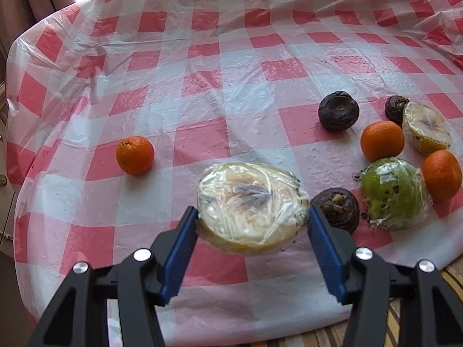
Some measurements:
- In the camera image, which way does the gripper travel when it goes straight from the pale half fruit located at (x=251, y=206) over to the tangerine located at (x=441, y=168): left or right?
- Right.
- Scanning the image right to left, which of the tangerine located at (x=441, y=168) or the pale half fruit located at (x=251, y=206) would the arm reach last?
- The pale half fruit.
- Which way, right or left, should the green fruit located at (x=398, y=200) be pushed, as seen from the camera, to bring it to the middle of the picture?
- Left.
